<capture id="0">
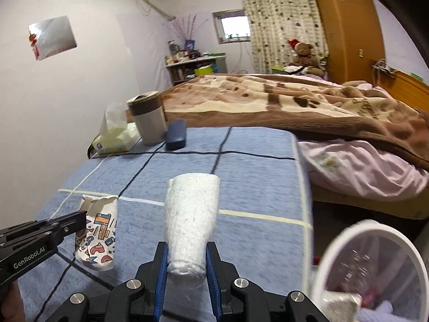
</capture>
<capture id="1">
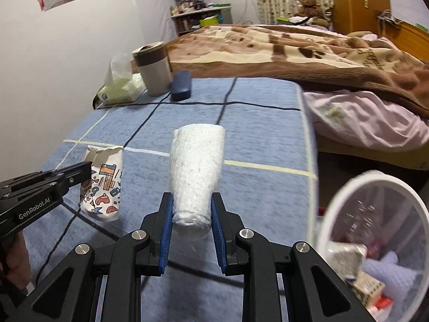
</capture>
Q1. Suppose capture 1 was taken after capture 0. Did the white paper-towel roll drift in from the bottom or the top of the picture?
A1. the bottom

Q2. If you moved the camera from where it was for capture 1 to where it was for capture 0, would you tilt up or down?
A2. up

